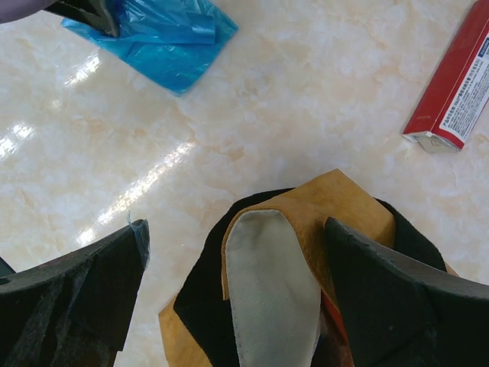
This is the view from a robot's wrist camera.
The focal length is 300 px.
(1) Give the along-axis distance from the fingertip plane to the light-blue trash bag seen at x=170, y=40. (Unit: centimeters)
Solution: 25.5 cm.
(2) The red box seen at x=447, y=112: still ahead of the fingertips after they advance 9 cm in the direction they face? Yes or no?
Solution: Yes.
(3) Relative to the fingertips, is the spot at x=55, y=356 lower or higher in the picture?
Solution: Lower.
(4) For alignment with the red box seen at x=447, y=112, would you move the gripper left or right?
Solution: Right.
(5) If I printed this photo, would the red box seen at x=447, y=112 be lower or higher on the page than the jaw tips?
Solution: Higher.
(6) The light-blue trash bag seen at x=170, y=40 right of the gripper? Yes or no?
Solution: No.
